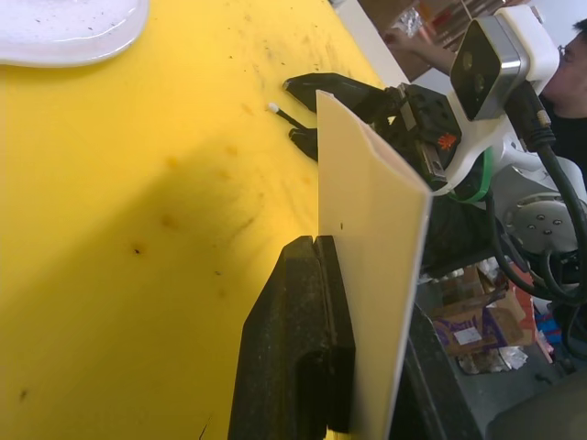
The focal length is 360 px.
Say whether pixel (x=155, y=145) is located less than 6.1 cm from the camera that shot this. no
For this image, determine the depth of pixel (x=334, y=21). In cm, please. Number only. 35.0
Find the distance between pixel (x=94, y=266) and the camera. In cm, please. Number only. 9.5
Does pixel (x=315, y=43) or pixel (x=462, y=71) sit farther from the camera? pixel (x=315, y=43)
Ranking pixel (x=186, y=143) and pixel (x=157, y=301) by distance from the camera, which comes out farther? pixel (x=186, y=143)
